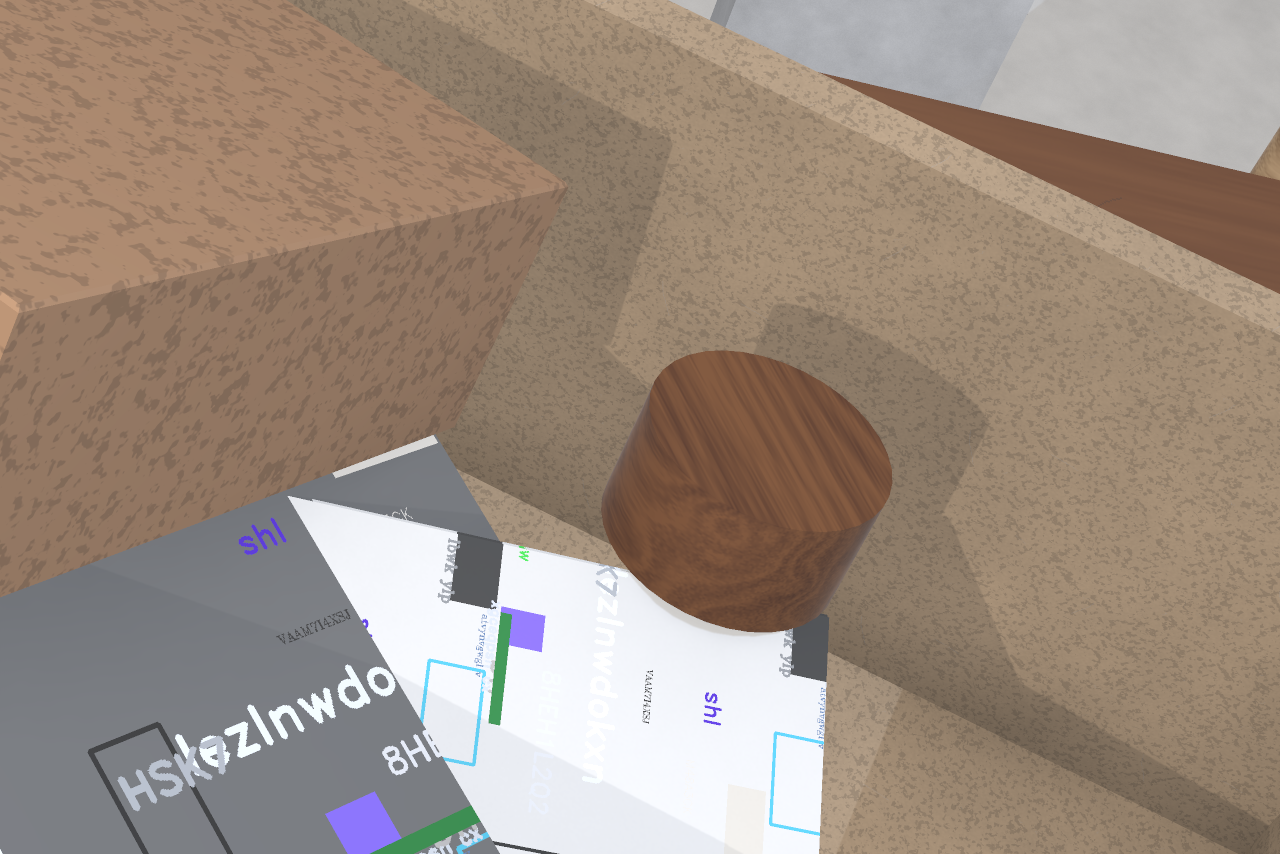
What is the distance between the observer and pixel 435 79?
577mm

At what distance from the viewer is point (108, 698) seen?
0.457 metres

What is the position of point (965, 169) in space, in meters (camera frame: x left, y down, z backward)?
(-0.069, -0.055, -0.543)

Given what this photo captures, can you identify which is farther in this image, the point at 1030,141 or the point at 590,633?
the point at 1030,141

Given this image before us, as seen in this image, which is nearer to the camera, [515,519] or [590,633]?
[590,633]

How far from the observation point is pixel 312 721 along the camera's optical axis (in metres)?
0.476

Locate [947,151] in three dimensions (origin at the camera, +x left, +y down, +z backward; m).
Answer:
(-0.066, -0.059, -0.545)

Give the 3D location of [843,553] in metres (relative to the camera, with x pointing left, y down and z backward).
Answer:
(-0.041, 0.025, -0.513)

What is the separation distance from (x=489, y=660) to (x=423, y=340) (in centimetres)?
6.4

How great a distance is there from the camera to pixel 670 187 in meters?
0.573

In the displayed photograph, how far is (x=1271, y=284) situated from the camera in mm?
801

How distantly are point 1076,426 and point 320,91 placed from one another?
0.634ft

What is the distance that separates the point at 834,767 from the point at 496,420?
123 millimetres

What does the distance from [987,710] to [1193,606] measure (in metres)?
0.076

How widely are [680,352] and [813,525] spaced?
4.54 inches

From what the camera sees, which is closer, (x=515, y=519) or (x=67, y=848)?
(x=67, y=848)

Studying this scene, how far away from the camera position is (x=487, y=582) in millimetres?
507

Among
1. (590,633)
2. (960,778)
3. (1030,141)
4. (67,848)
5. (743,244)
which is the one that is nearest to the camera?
(67,848)

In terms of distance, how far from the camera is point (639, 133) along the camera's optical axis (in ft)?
1.855

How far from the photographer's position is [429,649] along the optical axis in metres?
0.496

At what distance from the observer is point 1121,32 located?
6.567 ft

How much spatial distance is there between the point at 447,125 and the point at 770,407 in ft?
0.290

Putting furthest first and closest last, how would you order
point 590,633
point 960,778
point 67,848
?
point 960,778 > point 590,633 > point 67,848
